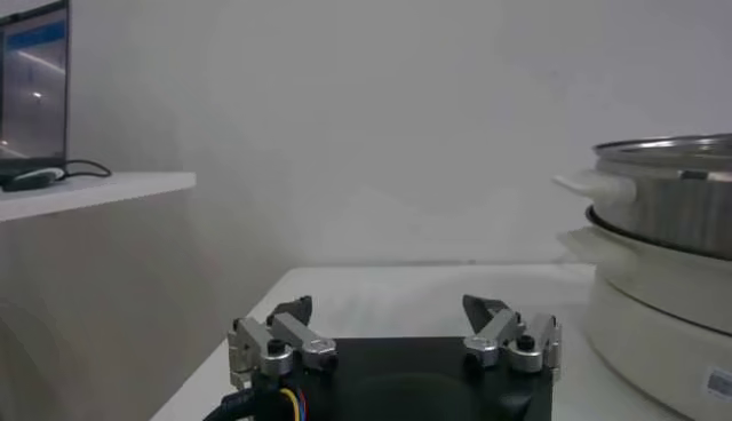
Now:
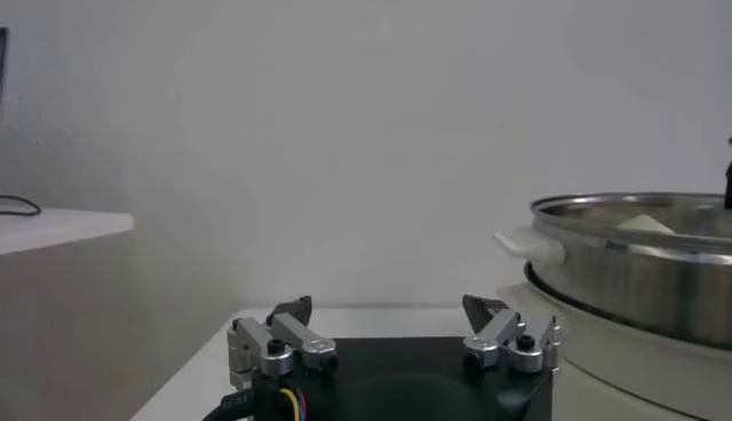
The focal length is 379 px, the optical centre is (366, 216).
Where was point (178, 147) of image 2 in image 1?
[227, 111]
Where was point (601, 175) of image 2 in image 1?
[662, 123]
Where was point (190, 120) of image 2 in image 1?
[237, 85]
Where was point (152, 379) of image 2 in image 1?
[211, 335]
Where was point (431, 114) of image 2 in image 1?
[479, 67]
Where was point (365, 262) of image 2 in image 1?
[412, 220]
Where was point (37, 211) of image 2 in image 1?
[108, 173]
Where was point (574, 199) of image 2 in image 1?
[642, 144]
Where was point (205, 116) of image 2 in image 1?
[251, 79]
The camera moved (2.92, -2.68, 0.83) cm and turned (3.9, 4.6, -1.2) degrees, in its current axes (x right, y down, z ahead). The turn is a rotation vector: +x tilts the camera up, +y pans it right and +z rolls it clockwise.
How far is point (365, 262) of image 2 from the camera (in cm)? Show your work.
Match in image 1: (412, 220)
Lens distortion: small
Without the rotation = (412, 220) rotated by (-3.9, -4.6, 1.2) degrees = (381, 246)
Parallax in x = 381 - 365 = 16 px
Pixels from centre = 381 - 366 = 15 px
Depth = (focal length * move right - pixels from centre * move ahead) / parallax = (379 * 2.92 - 15 * 0.83) / 16 = (1106.68 - 12.45) / 16 = 1094.23 / 16 = 68.4 cm
